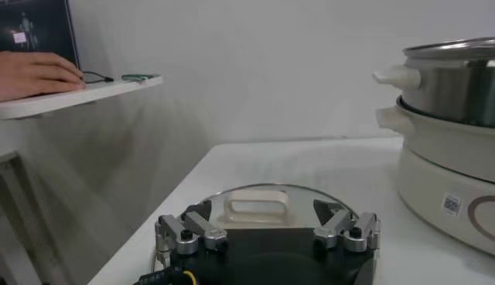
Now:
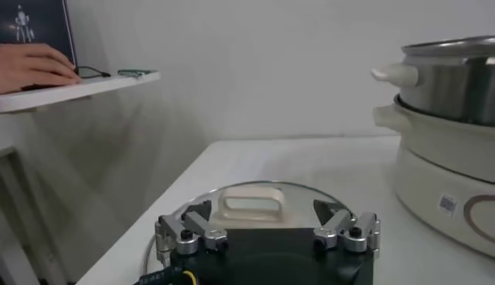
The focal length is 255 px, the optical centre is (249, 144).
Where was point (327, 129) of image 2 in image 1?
[329, 131]
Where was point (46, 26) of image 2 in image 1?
[49, 32]
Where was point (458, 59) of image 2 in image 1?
[459, 61]
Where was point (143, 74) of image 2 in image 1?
[146, 79]
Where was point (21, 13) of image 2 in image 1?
[25, 20]
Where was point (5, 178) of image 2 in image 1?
[8, 183]
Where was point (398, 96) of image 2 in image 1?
[400, 98]
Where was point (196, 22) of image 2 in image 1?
[198, 26]
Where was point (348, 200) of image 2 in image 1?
[351, 201]
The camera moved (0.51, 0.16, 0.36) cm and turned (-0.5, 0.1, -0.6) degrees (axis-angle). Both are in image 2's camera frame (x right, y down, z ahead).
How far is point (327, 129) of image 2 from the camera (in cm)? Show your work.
Match in image 1: (329, 131)
Lens distortion: small
Corrected for the turn = (329, 131) rotated by (0.5, -0.1, 0.6) degrees = (329, 130)
Parallax in x = 329 - 327 = 2 px, too small to triangulate
Depth ~ 66.9 cm
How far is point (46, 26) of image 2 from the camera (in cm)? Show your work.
Match in image 1: (49, 32)
Lens distortion: small
Corrected for the turn = (49, 32) rotated by (0.5, -0.1, 0.6) degrees = (49, 27)
Parallax in x = 49 - 46 = 3 px, too small to triangulate
Depth ~ 63.4 cm
